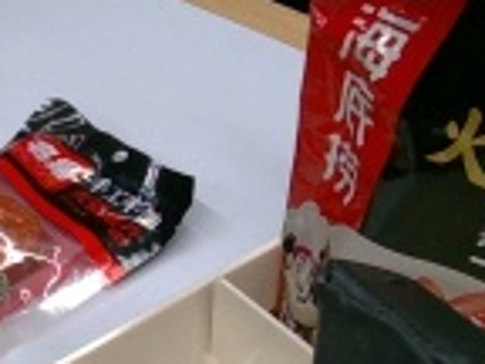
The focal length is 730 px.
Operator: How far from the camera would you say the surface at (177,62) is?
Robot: ~48.9 centimetres.
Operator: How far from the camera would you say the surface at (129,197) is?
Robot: ~35.8 centimetres.
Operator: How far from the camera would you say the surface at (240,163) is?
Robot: ~40.6 centimetres.
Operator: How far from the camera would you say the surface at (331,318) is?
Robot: ~9.9 centimetres.
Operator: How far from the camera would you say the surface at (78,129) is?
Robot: ~39.1 centimetres.
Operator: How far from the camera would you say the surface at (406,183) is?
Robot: ~20.9 centimetres.
